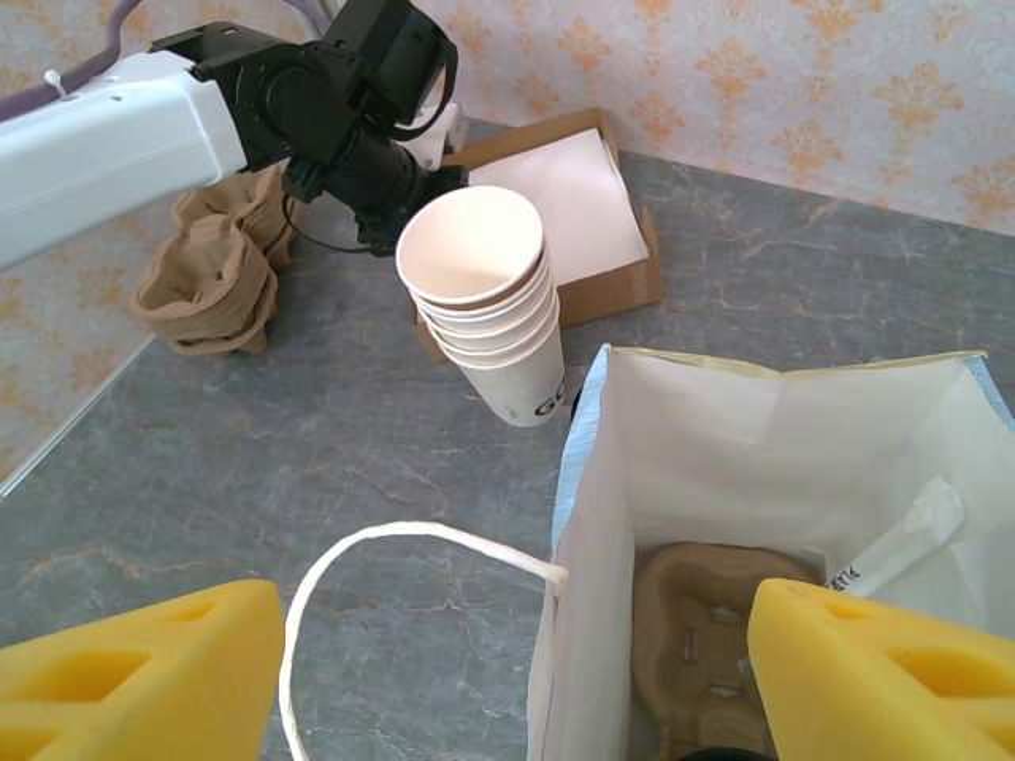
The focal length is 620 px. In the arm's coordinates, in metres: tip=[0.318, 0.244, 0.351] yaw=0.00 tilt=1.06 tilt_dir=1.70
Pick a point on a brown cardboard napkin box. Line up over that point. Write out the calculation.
Brown cardboard napkin box: at (631, 286)
Going straight down, the gripper lands at: (646, 741)
Offset right in the image ≈ 0.028 m (measured parallel to the ground, though from here the point appears left of the landing spot)
Offset up in the image ≈ 0.319 m
Image right, in the arm's axes = (cos(yaw), sin(yaw)) = (cos(0.00), sin(0.00)) = (1.000, 0.000)
Image up, in the arm's axes = (-sin(yaw), cos(yaw)) = (0.000, 1.000)
Move = offset right × image right + offset up × image up = 0.028 × (1.000, 0.000) + 0.319 × (0.000, 1.000) = (0.028, 0.319) m
Target = tip + move = (0.318, 0.244) + (0.028, 0.319) = (0.346, 0.563) m
Distance to move = √(0.028² + 0.319²) = 0.320 m
Lined up before moving (within 0.02 m)? 0.320 ≥ 0.02, so no
